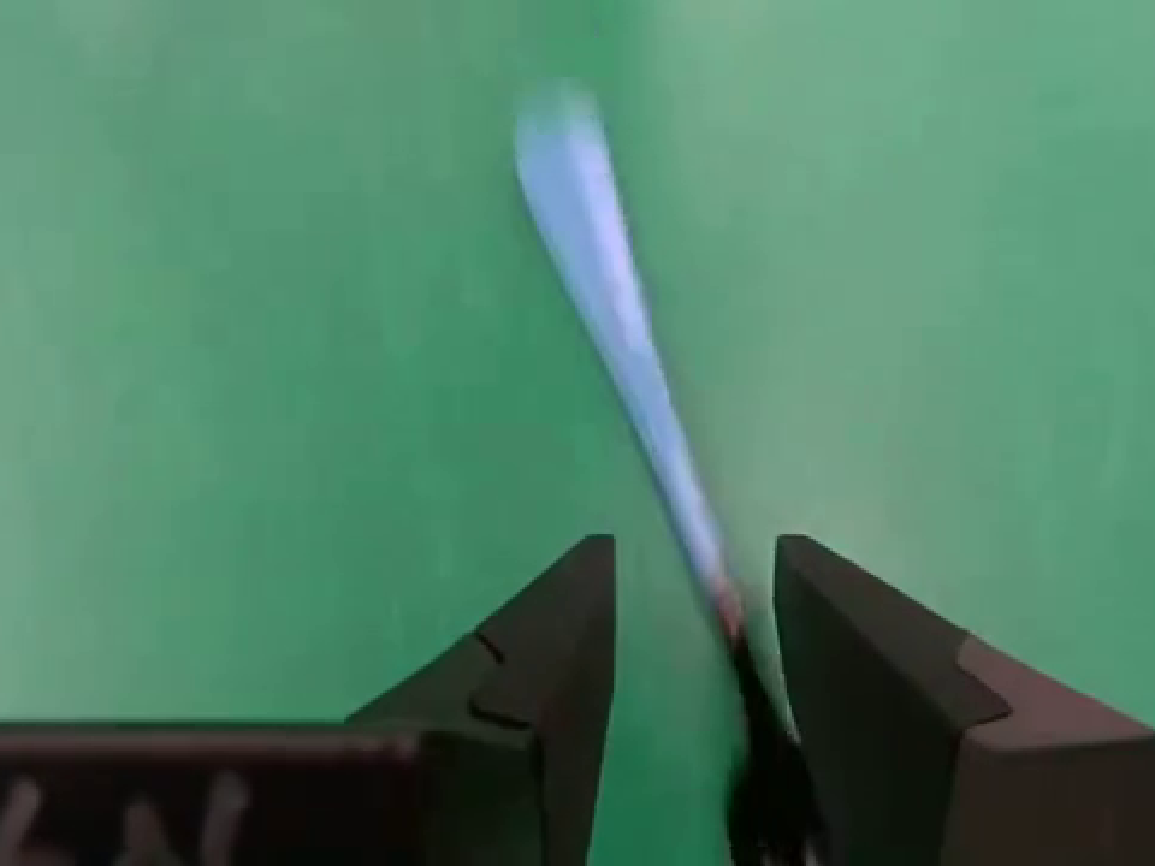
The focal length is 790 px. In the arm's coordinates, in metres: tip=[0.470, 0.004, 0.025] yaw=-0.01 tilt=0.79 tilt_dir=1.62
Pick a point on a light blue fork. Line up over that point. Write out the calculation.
Light blue fork: pixel (614, 313)
Where the gripper would land: (695, 601)
Gap right in the picture ≈ -0.014 m
Gap up in the picture ≈ 0.054 m
Picture right, in the arm's axes = (cos(yaw), sin(yaw)) = (cos(-0.01), sin(-0.01)) = (1.000, -0.010)
Picture up, in the arm's axes = (-sin(yaw), cos(yaw)) = (0.010, 1.000)
Move = gap right * picture right + gap up * picture up = -0.014 * (1.000, -0.010) + 0.054 * (0.010, 1.000) = (-0.013, 0.054) m
New position = tip + move = (0.470, 0.004) + (-0.013, 0.054) = (0.457, 0.058) m
Distance to move = sqrt((-0.013)^2 + 0.054^2) = 0.056 m
Lined up to begin with (within 0.02 m)? 0.056 >= 0.02, so no
